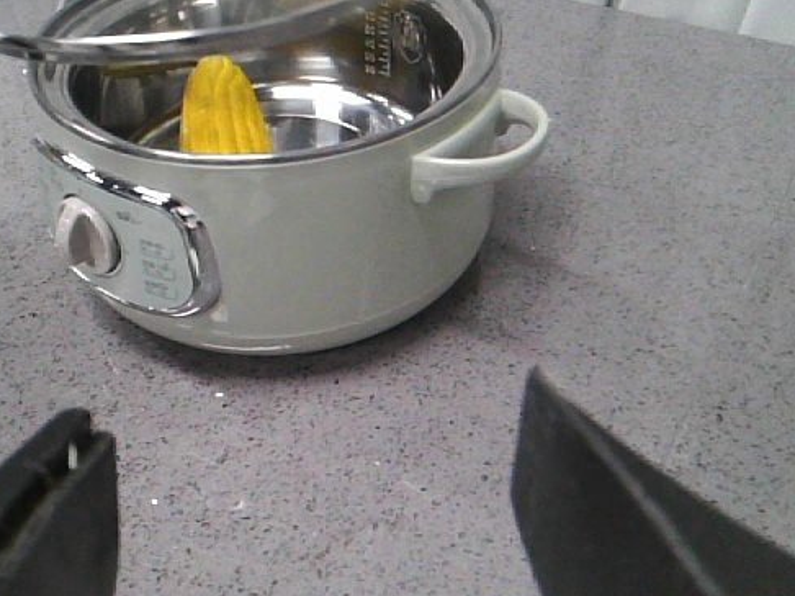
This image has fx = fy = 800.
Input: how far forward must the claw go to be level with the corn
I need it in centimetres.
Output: 33.2
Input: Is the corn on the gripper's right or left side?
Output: left
